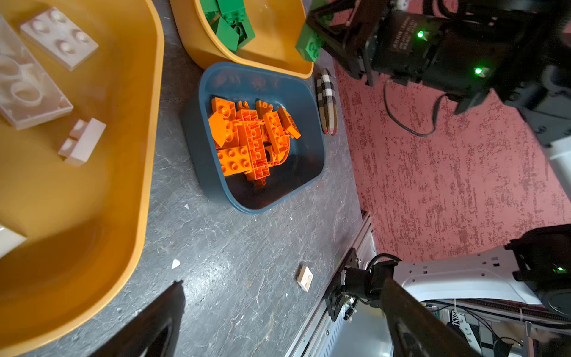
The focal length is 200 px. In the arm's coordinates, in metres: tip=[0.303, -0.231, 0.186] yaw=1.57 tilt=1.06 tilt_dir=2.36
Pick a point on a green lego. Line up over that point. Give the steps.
Green lego: at (227, 35)
Where the gripper would land: (149, 254)
Offset right in the picture ≈ 0.046 m
Offset up in the picture ≈ 0.254 m
Picture right, in the arm's axes = (cos(yaw), sin(yaw)) = (cos(1.57), sin(1.57)) = (0.001, 1.000)
Picture up, in the arm's axes = (-sin(yaw), cos(yaw)) = (-1.000, 0.001)
Move = offset right * picture right + offset up * picture up = 0.046 * (0.001, 1.000) + 0.254 * (-1.000, 0.001) = (-0.254, 0.046) m
Target = tip + move = (0.303, -0.231) + (-0.254, 0.046) = (0.049, -0.185) m
Length of the move = sqrt((-0.254)^2 + 0.046^2) = 0.258 m
Lined up before moving (within 0.02 m)? 0.258 >= 0.02, so no
